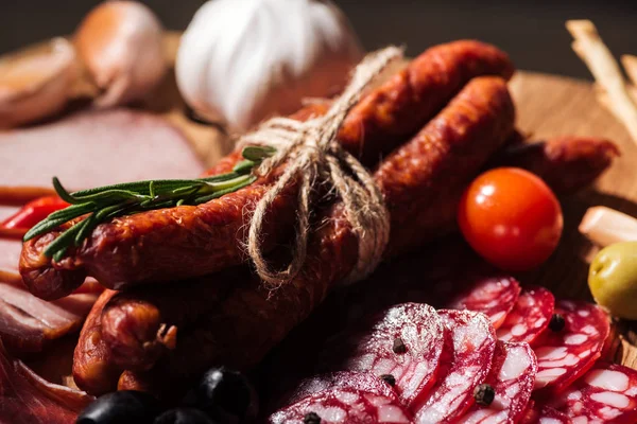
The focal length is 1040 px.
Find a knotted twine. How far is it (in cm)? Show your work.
Position in the image: (323, 170)
Opposite edges: (289, 280), (367, 55)
Span in the image = √((367 − 289)² + (280 − 55)²) = 238 px
True span ≈ 6.7 cm
Depth = focal length × true span ÷ span in the image = 1040 × 6.7 ÷ 238 = 29.3 cm
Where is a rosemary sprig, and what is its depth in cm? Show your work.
Position in the image: (138, 199)
Opposite edges: (26, 235), (274, 151)
Span in the image = √((274 − 26)² + (235 − 151)²) = 262 px
True span ≈ 6.5 cm
Depth = focal length × true span ÷ span in the image = 1040 × 6.5 ÷ 262 = 25.8 cm
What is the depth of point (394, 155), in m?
0.310
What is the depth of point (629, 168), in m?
0.371
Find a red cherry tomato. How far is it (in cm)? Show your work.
Position in the image: (511, 218)
Opposite edges: (471, 182), (550, 254)
Span in the image = √((550 − 471)² + (254 − 182)²) = 107 px
True span ≈ 3.1 cm
Depth = focal length × true span ÷ span in the image = 1040 × 3.1 ÷ 107 = 30.1 cm
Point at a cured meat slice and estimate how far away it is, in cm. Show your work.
Position in the image: (394, 349)
Opposite edges: (324, 356), (443, 343)
Span in the image = √((443 − 324)² + (356 − 343)²) = 120 px
True span ≈ 3.1 cm
Depth = focal length × true span ÷ span in the image = 1040 × 3.1 ÷ 120 = 26.9 cm
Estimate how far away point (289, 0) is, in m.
0.367
